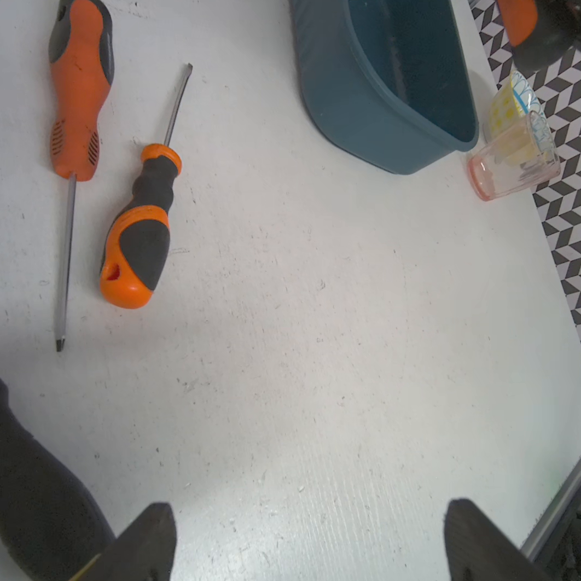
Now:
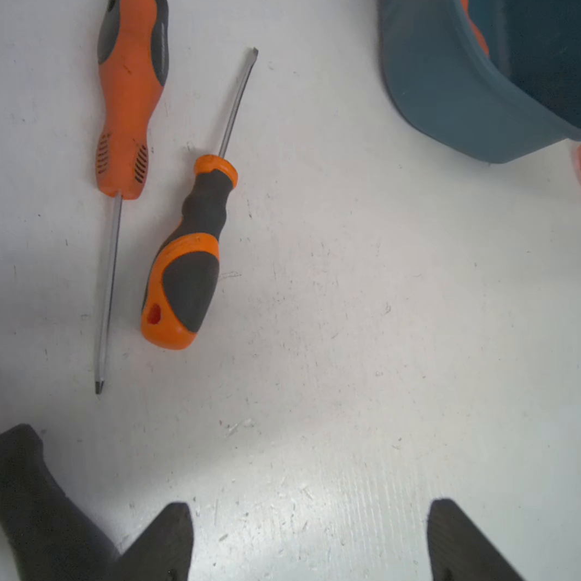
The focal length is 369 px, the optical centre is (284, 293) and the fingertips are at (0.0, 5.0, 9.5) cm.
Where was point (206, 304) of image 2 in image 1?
[160, 266]
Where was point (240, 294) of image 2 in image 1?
[189, 268]
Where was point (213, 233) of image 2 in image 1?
[163, 208]
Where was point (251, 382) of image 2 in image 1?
[204, 344]
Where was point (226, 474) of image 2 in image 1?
[186, 427]
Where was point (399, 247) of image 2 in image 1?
[327, 234]
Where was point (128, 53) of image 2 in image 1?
[79, 53]
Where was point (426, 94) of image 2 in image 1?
[339, 114]
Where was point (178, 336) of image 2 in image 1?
[136, 294]
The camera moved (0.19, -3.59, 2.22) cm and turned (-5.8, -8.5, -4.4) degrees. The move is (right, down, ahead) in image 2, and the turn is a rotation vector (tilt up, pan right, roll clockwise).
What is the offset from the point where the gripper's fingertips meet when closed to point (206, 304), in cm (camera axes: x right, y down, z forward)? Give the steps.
Match in image 1: (160, 266)
Lens distortion: small
Corrected for the turn = (160, 266) rotated by (5.8, 8.5, 4.4) degrees = (221, 223)
Parallax in y = 223 − 304 = -81 px
Pixels from centre = 223 − 293 = -70 px
Depth = (focal length × move down − pixels from centre × move ahead) ÷ parallax = (369 × (-3.59) − (-70) × 2.22) ÷ (-81) = (-1324.71 − (-155.4)) ÷ (-81) = -1169.31 ÷ (-81) = 14.4 cm
Right of the camera = (x − centre x) × depth ÷ focal length = (206 − 284) × 14.4 ÷ 369 = -3.0 cm
Down from the camera = (y − centre y) × depth ÷ focal length = (304 − 293) × 14.4 ÷ 369 = 0.4 cm
From the fingertips = (right, down, depth) − fingertips = (-3.0, 0.4, 14.4) − (0.0, 5.0, 9.5) = (-3.0, -4.6, 4.9) cm
Would the fingertips close on that exact spot? no
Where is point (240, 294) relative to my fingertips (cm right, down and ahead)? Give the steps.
Match in image 1: (189, 268)
Lens distortion: small
Corrected for the turn = (189, 268) rotated by (5.8, 8.5, 4.4) degrees = (248, 226)
Parallax in y = 226 − 294 = -68 px
Pixels from centre = 226 − 293 = -67 px
Depth = (focal length × move down − pixels from centre × move ahead) ÷ parallax = (369 × (-3.59) − (-67) × 2.22) ÷ (-68) = (-1324.71 − (-148.74)) ÷ (-68) = -1175.97 ÷ (-68) = 17.3 cm
Right of the camera = (x − centre x) × depth ÷ focal length = (240 − 284) × 17.3 ÷ 369 = -2.1 cm
Down from the camera = (y − centre y) × depth ÷ focal length = (294 − 293) × 17.3 ÷ 369 = 0.0 cm
From the fingertips = (right, down, depth) − fingertips = (-2.1, 0.0, 17.3) − (0.0, 5.0, 9.5) = (-2.1, -5.0, 7.8) cm
Would the fingertips close on that exact spot? no
